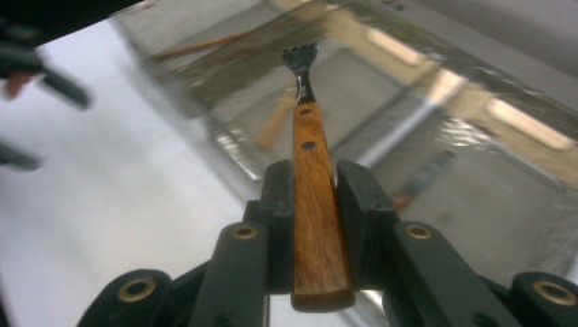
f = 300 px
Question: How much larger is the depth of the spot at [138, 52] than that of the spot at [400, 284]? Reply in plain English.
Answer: The spot at [138, 52] sits deeper in the scene than the spot at [400, 284], by 11.1 in.

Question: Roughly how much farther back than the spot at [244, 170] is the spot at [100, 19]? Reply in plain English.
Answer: Along the optical axis, the spot at [100, 19] is offset behind the spot at [244, 170] by 7.4 in.

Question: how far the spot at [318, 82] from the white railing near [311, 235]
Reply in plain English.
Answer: The camera can't see the white railing from here.

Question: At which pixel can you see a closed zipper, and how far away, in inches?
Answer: No closed zipper in view, so I can't say.

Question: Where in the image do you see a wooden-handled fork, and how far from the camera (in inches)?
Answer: [312, 205], 3.6 in

